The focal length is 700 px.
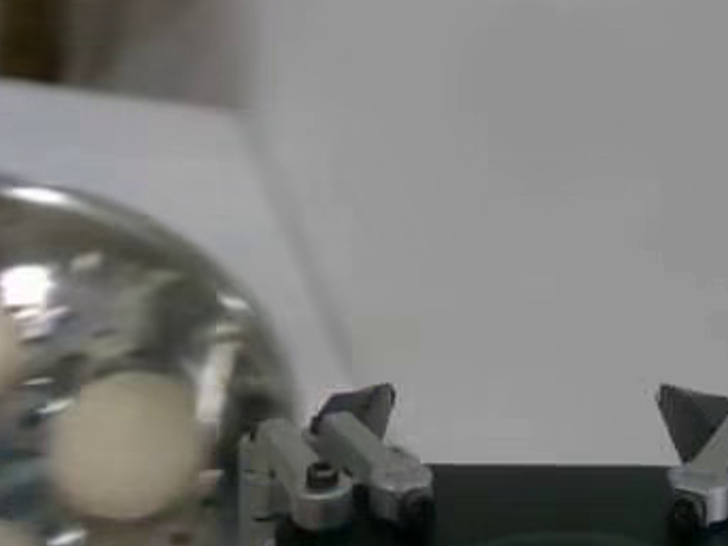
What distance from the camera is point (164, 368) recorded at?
0.431 meters

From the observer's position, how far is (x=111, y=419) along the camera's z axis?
388 millimetres

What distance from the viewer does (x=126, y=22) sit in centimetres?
151.0

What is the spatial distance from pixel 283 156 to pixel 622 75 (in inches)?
21.39

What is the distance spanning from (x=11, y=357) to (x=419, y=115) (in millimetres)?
379

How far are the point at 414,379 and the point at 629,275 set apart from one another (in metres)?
0.266

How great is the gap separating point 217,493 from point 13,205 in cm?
19.8

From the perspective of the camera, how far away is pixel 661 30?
0.385 metres

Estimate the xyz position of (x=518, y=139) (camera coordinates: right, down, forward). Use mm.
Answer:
(118, -102, 515)

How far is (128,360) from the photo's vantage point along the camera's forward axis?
17.35 inches

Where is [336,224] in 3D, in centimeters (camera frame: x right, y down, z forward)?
(-2.6, -5.4, 77.2)

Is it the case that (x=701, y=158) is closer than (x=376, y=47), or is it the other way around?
(x=701, y=158)

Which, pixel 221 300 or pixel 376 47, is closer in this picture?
pixel 221 300

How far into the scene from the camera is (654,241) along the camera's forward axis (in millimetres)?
399

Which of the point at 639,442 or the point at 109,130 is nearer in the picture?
the point at 639,442

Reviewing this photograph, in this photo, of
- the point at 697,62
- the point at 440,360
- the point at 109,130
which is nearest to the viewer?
the point at 697,62

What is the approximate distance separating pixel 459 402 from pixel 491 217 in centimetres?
15.5

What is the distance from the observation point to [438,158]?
0.612m

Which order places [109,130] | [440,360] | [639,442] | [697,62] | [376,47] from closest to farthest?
[697,62] → [639,442] → [440,360] → [376,47] → [109,130]

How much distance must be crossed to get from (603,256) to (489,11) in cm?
23.7

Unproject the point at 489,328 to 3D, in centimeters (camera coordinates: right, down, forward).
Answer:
(10.0, 4.3, 54.5)

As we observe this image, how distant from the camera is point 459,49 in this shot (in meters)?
0.585

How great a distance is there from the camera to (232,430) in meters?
0.400
